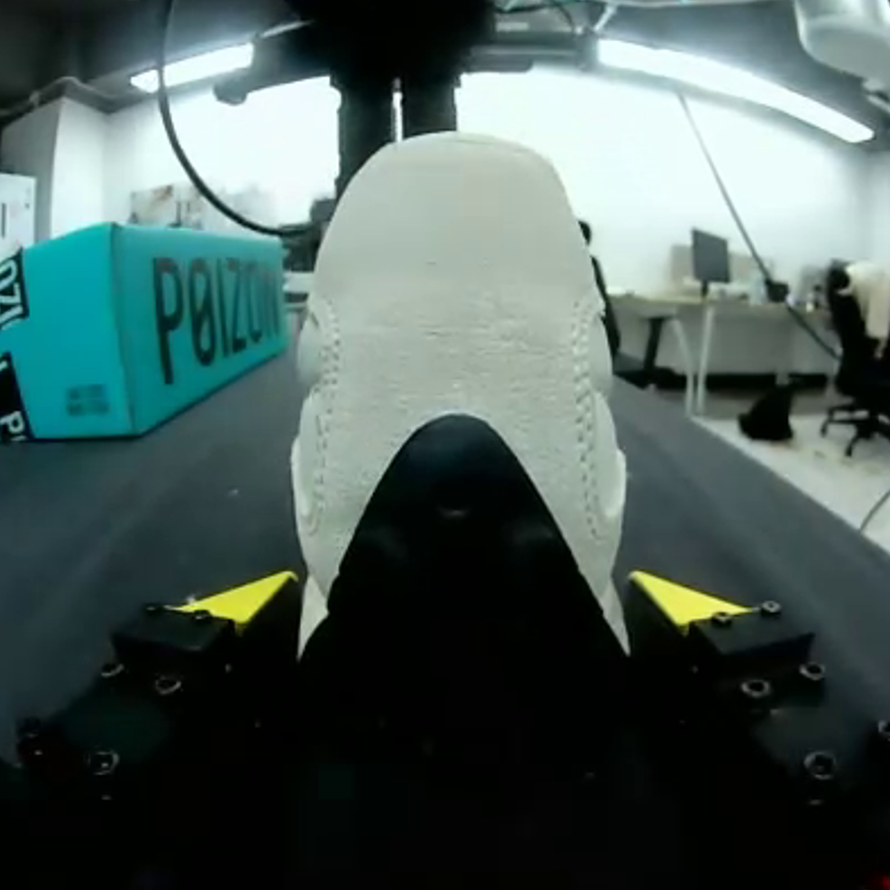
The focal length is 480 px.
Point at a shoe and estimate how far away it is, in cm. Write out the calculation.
Location: (455, 301)
Edges: (309, 392), (609, 388)
Apparent span = √((609 - 309)² + (392 - 388)²) = 300 px
Real span ≈ 5.9 cm
Distance from the camera = focal length · real span / apparent span = 480 · 5.9 / 300 = 9.4 cm
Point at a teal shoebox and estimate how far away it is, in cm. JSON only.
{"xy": [93, 333], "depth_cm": 26.0}
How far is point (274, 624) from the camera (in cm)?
8.5
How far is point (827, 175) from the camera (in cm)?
298.2
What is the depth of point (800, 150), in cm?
292.5
